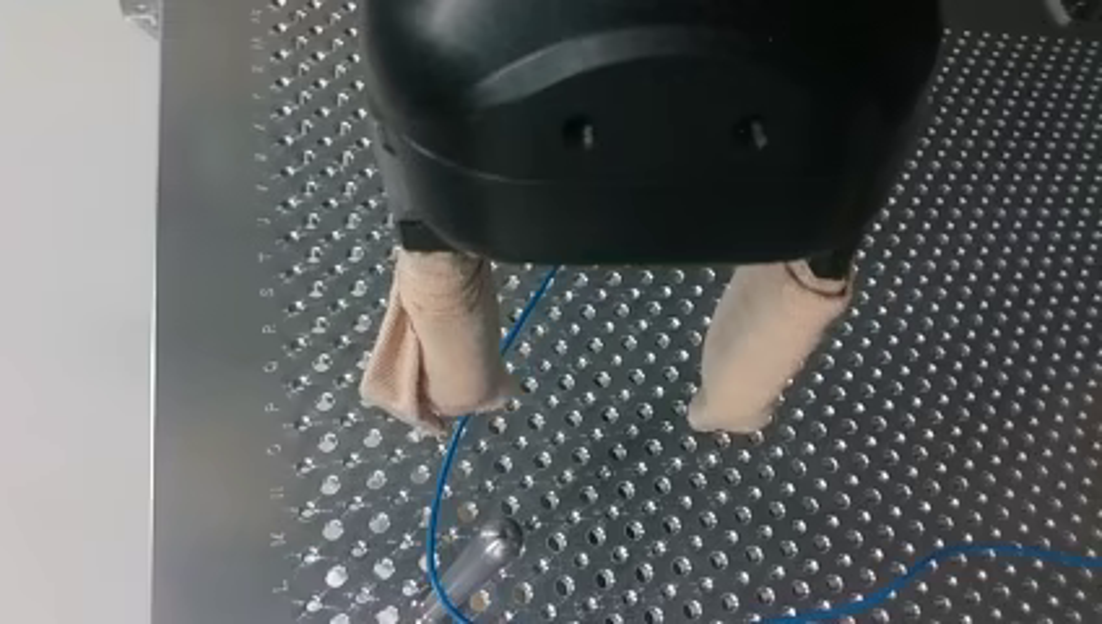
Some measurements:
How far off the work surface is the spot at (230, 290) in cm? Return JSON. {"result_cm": 0.0}
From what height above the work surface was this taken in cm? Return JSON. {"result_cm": 36.8}
